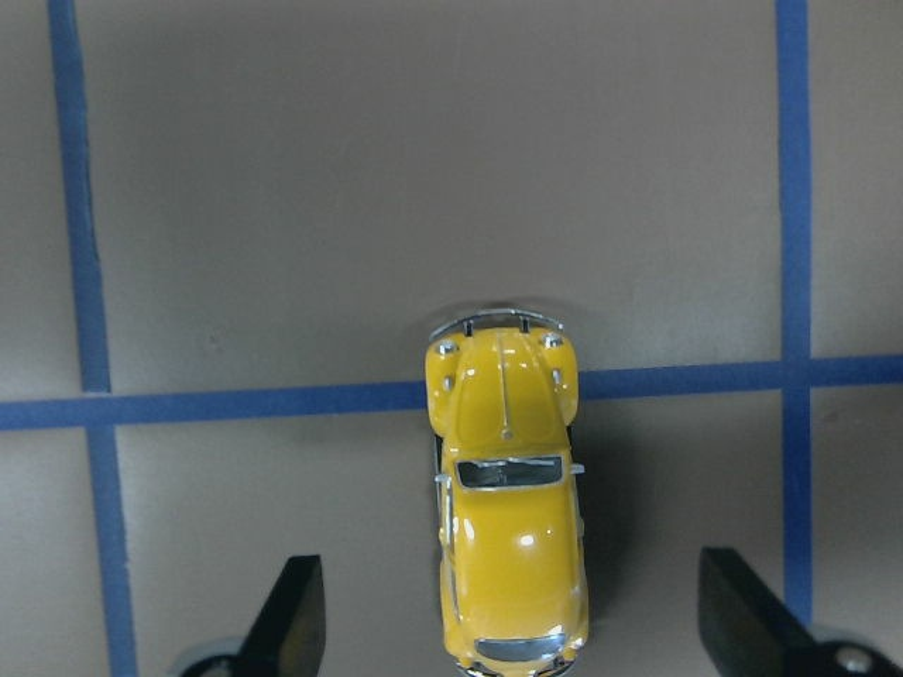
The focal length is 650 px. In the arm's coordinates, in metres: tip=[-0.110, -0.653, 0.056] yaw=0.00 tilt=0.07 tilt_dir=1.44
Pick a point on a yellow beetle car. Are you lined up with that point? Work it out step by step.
Yellow beetle car: pixel (508, 522)
Going straight down, the gripper lands at: (498, 536)
Offset right in the image ~ 0.003 m
Offset up in the image ~ 0.004 m
Image right, in the arm's axes = (cos(yaw), sin(yaw)) = (cos(0.00), sin(0.00)) = (1.000, 0.000)
Image up, in the arm's axes = (-sin(yaw), cos(yaw)) = (0.000, 1.000)
Move = offset right * image right + offset up * image up = 0.003 * (1.000, 0.000) + 0.004 * (0.000, 1.000) = (0.003, 0.004) m
Goal = tip + move = (-0.110, -0.653) + (0.003, 0.004) = (-0.107, -0.649) m
Length of the move = sqrt(0.003**2 + 0.004**2) = 0.005 m
Lined up (within 0.02 m)? 0.005 < 0.02, so yes
